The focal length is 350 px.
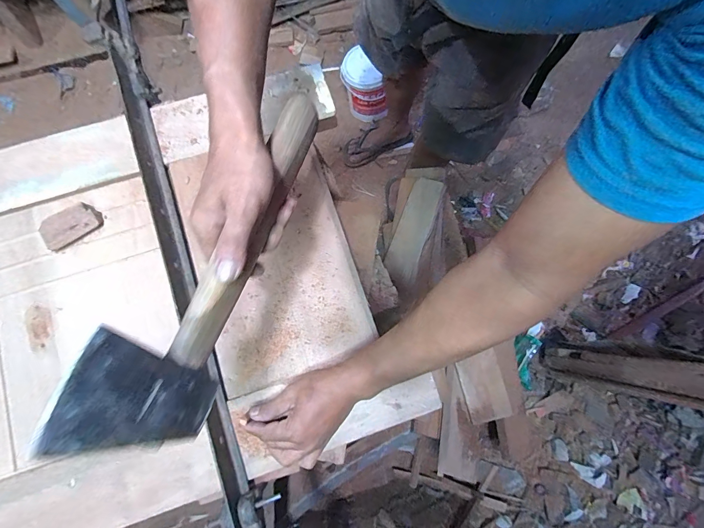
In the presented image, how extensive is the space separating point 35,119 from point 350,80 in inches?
52.13

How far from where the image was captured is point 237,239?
275mm

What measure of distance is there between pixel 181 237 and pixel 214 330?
0.268m

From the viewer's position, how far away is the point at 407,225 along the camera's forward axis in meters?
0.844

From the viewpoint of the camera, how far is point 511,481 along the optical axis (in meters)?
1.115

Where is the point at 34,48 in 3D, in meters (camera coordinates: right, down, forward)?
(-1.274, -0.862, 1.385)

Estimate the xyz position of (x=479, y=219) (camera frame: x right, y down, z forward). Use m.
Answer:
(0.466, -0.162, 1.262)

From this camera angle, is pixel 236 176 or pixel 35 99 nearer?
pixel 236 176

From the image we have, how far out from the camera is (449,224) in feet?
3.099

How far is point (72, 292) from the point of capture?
0.495 m

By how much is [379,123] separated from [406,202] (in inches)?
23.47

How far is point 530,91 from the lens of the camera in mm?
661

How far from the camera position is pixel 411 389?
463 millimetres

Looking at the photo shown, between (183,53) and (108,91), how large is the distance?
0.357m

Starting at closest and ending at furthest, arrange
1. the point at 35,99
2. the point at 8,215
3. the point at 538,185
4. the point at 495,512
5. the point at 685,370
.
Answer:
the point at 538,185 < the point at 8,215 < the point at 685,370 < the point at 495,512 < the point at 35,99

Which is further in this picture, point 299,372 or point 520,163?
point 520,163

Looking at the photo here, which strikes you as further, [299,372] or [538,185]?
[299,372]

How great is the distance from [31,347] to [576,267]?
25.96 inches

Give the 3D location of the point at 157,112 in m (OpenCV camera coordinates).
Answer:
(-0.303, -0.237, 0.540)

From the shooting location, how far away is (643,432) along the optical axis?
3.699 feet

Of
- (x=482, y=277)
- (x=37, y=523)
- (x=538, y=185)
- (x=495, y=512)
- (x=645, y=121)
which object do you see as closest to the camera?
(x=645, y=121)

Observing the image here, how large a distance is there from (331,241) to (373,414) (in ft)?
0.804

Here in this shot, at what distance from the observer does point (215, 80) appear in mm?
283
